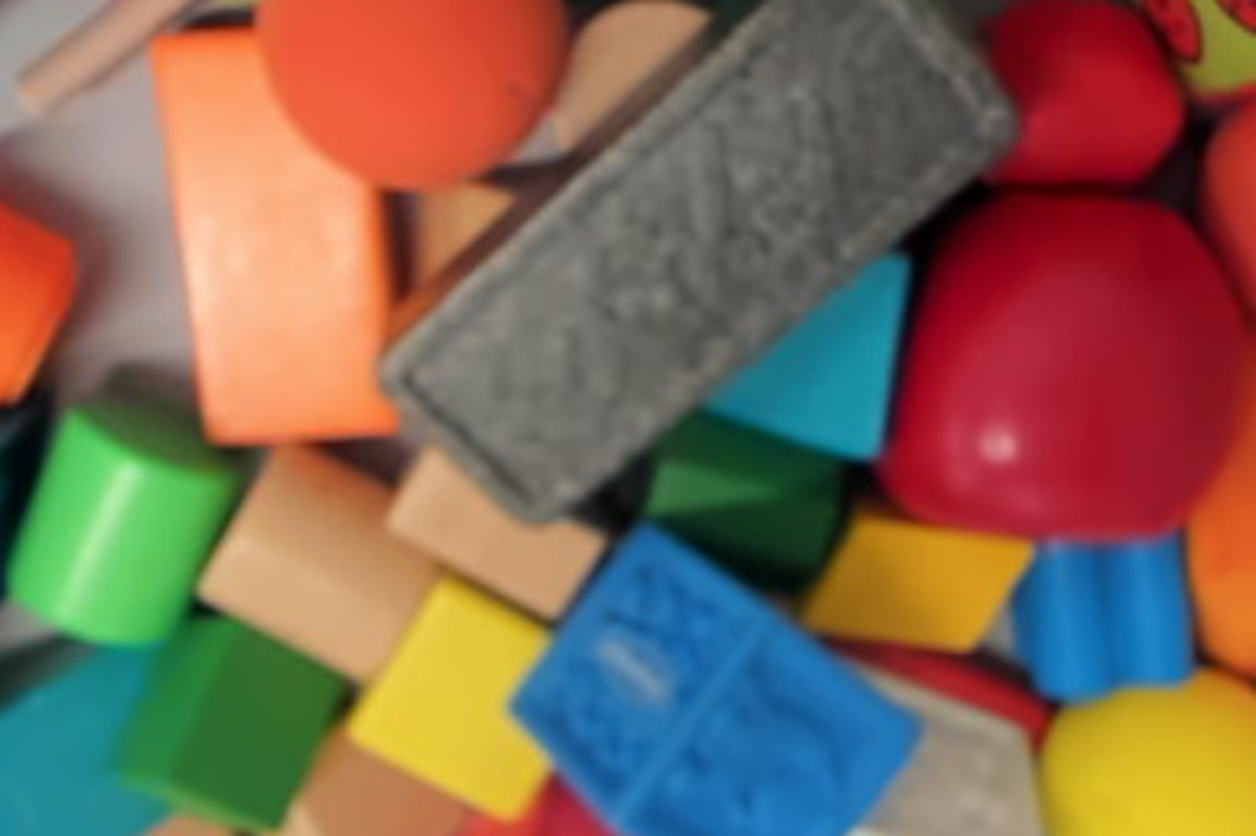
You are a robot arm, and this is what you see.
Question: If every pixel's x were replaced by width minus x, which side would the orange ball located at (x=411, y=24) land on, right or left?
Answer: Right.

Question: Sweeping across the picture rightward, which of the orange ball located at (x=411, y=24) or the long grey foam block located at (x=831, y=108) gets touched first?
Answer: The orange ball.

